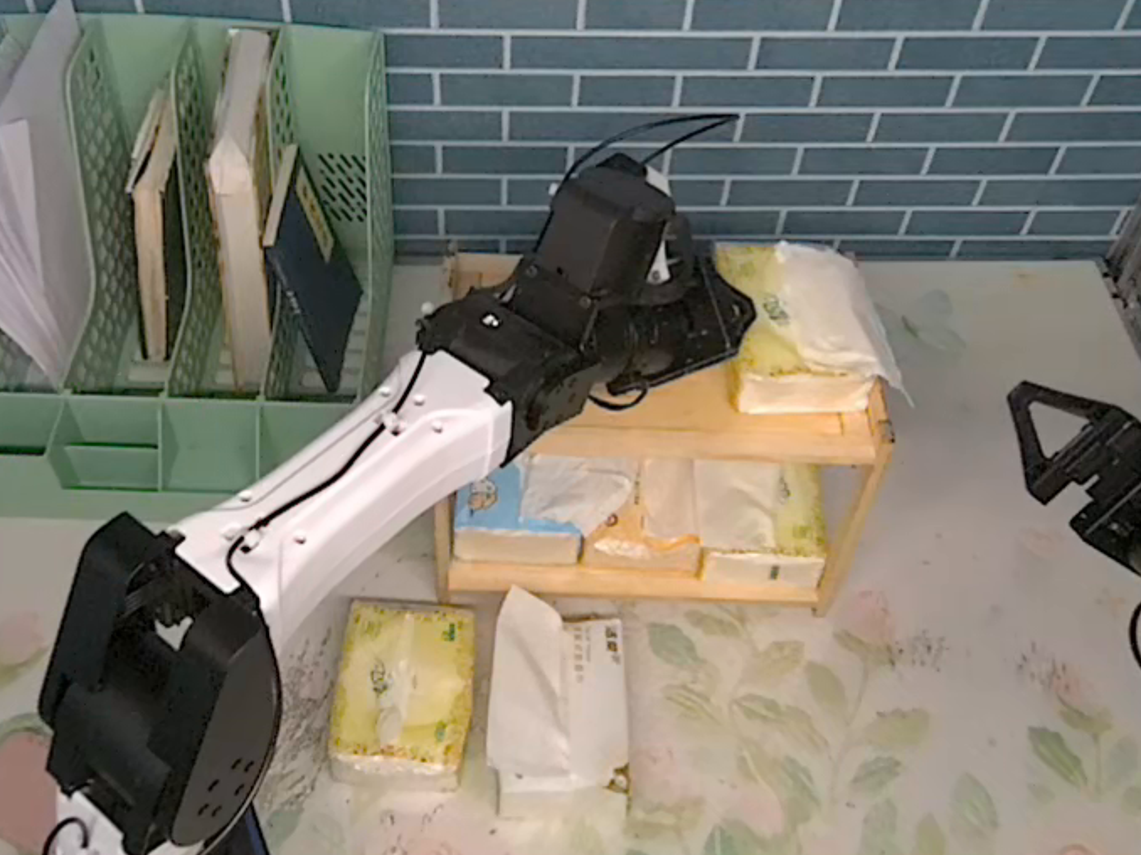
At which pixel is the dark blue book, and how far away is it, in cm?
(308, 258), 110.7 cm
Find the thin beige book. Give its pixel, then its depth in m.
(153, 165), 1.013 m
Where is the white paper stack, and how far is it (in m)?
(0, 219), 0.929 m
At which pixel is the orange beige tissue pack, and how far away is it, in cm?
(626, 537), 96.0 cm
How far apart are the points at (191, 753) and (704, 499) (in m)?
0.553
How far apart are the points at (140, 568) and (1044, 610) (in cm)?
77.0
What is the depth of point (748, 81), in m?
1.108
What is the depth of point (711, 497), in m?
0.985
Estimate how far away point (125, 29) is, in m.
1.051
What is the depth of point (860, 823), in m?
0.887
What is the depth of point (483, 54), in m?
1.085
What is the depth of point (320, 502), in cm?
55.9
